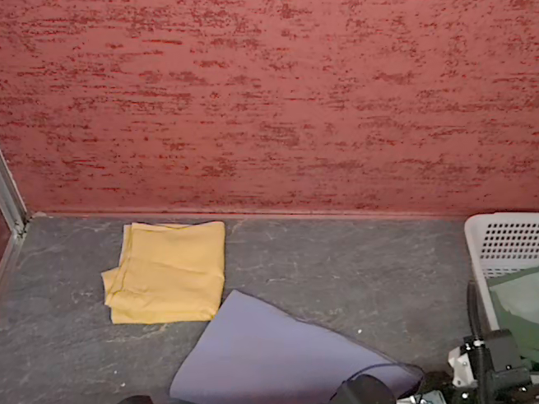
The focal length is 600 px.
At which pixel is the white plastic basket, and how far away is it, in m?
(496, 243), 1.144 m
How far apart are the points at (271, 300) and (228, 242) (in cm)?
17.0
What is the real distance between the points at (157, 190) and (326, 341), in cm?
48.7
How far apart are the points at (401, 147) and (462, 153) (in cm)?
12.2
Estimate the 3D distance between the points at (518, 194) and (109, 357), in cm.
88.0
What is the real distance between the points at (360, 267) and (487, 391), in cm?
46.9
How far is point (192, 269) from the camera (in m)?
1.134
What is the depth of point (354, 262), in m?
1.181
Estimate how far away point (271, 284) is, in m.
1.143
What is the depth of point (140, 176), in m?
1.204
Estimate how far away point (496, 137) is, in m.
1.128
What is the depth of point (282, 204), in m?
1.270
